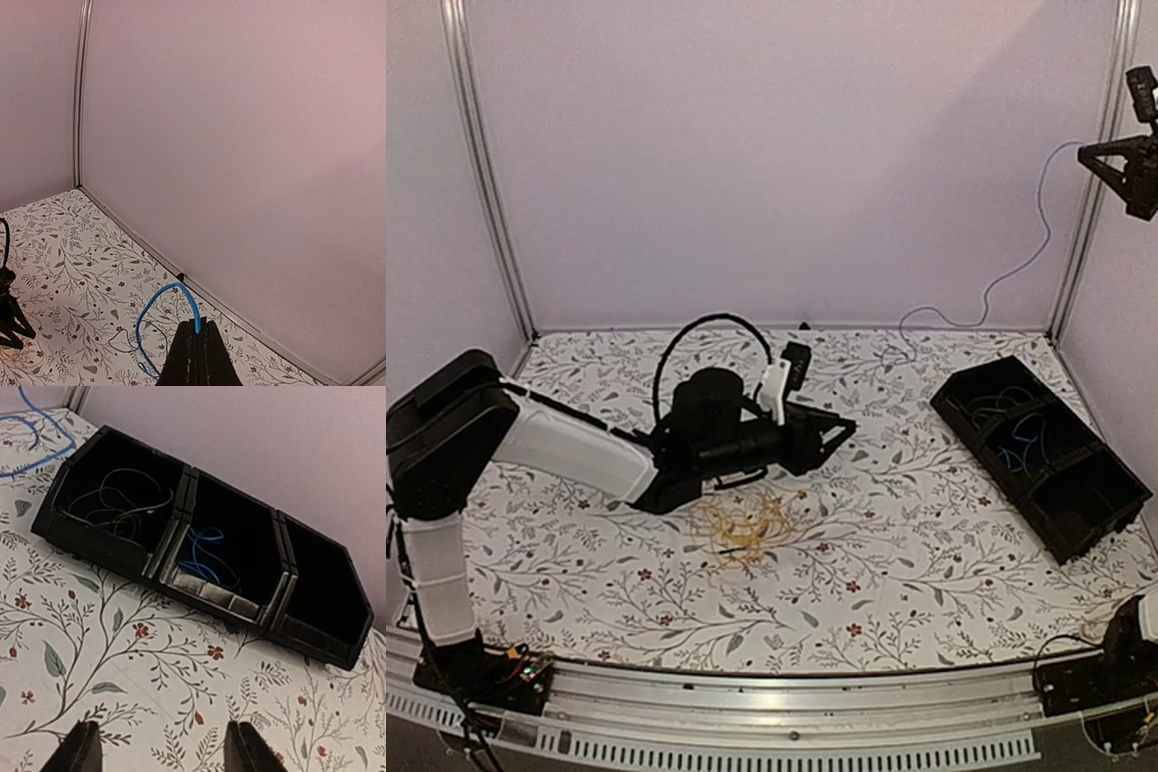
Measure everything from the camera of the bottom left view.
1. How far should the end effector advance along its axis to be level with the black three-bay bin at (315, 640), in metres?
0.230 m.
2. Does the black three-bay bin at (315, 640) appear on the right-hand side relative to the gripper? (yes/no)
Yes.
